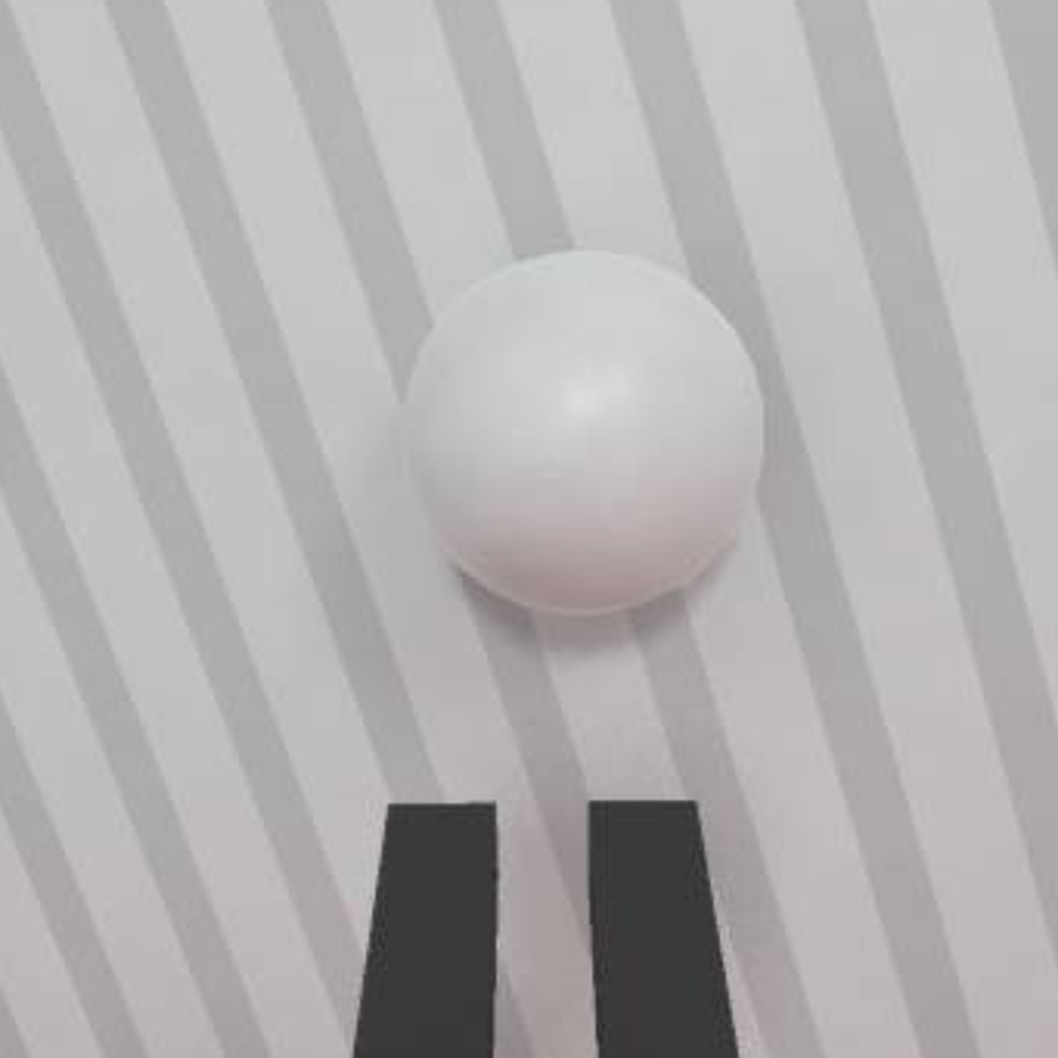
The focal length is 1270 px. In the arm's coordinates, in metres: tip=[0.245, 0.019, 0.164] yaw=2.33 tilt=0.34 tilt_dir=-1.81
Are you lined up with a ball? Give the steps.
Ball: pixel (581, 432)
Spot straight below the gripper: (630, 605)
Offset right in the image ≈ -0.005 m
Offset up in the image ≈ 0.030 m
Image right, in the arm's axes = (cos(yaw), sin(yaw)) = (cos(2.33), sin(2.33)) = (-0.688, 0.725)
Image up, in the arm's axes = (-sin(yaw), cos(yaw)) = (-0.725, -0.688)
Move = offset right * image right + offset up * image up = -0.005 * (-0.688, 0.725) + 0.030 * (-0.725, -0.688) = (-0.018, -0.024) m
Goal = tip + move = (0.245, 0.019) + (-0.018, -0.024) = (0.227, -0.005) m
Length of the move = sqrt((-0.018)^2 + (-0.024)^2) = 0.030 m
Lined up (within 0.02 m)? 0.030 >= 0.02, so no
